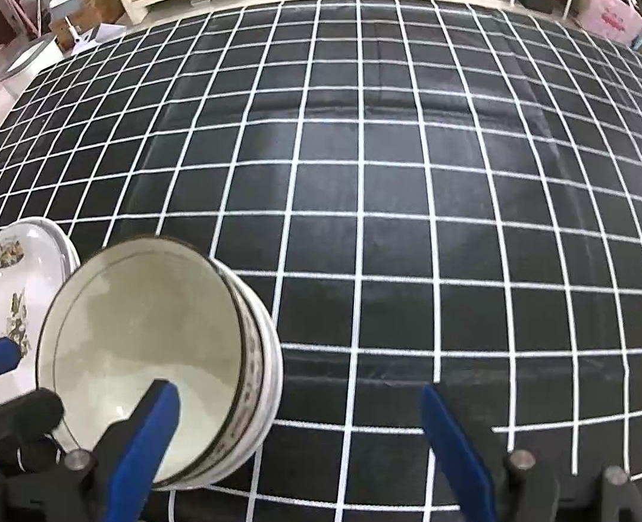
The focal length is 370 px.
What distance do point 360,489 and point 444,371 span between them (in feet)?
0.27

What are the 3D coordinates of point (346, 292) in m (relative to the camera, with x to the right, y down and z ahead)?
(0.015, 0.019, 0.219)

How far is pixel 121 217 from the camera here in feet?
0.85

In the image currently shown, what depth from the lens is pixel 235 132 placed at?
28.6cm

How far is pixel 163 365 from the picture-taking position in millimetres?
148

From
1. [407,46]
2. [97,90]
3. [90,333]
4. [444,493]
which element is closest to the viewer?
[90,333]

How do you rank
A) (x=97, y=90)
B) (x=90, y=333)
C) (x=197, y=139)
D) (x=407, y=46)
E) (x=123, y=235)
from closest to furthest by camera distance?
1. (x=90, y=333)
2. (x=123, y=235)
3. (x=197, y=139)
4. (x=407, y=46)
5. (x=97, y=90)

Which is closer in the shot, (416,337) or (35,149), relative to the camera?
(416,337)

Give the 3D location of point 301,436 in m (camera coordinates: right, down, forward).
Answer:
(-0.010, 0.096, 0.184)

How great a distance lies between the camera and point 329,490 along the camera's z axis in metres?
0.17

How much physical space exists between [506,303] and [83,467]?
0.23 m

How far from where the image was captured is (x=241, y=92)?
1.013ft

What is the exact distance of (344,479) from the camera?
6.76 inches

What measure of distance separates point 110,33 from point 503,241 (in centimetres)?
178.7

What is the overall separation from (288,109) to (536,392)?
0.28m

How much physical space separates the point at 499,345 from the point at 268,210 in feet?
0.57

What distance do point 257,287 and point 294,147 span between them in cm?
11.6

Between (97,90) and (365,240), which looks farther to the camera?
(97,90)

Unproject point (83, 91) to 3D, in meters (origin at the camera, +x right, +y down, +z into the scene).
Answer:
(-0.300, -0.226, 0.360)

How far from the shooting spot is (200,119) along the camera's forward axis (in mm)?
298

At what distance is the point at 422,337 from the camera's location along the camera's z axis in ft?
0.67

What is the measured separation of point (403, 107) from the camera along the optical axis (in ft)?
0.93

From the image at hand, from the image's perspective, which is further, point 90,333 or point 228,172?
point 228,172
